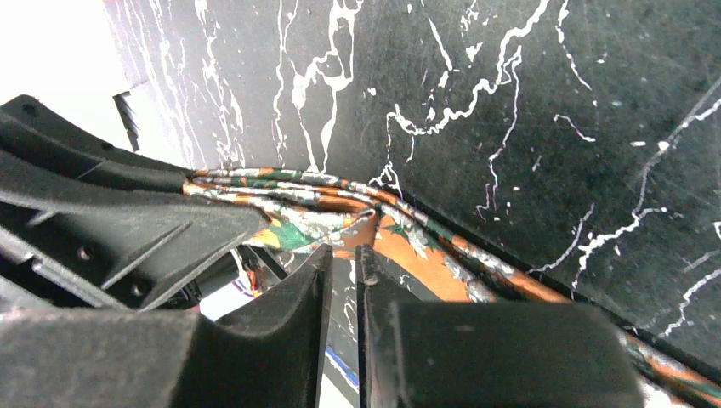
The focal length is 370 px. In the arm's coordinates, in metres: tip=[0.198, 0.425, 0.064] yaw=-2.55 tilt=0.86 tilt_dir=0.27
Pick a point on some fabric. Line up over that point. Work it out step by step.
Fabric: pixel (329, 210)
Where the gripper would land: (405, 211)
Error right in the picture ≈ -0.025 m
Error up in the picture ≈ -0.001 m
Picture right, in the arm's axes = (cos(yaw), sin(yaw)) = (cos(-2.55), sin(-2.55)) = (-0.830, -0.558)
Picture up, in the arm's axes = (-sin(yaw), cos(yaw)) = (0.558, -0.830)
Move = error right × picture right + error up × picture up = -0.025 × (-0.830, -0.558) + (-0.001) × (0.558, -0.830) = (0.020, 0.015) m
Goal = tip + move = (0.198, 0.425) + (0.020, 0.015) = (0.218, 0.440) m
Length of the move = √(0.020² + 0.015²) = 0.025 m
Lined up already (within 0.02 m)? 0.025 ≥ 0.02, so no
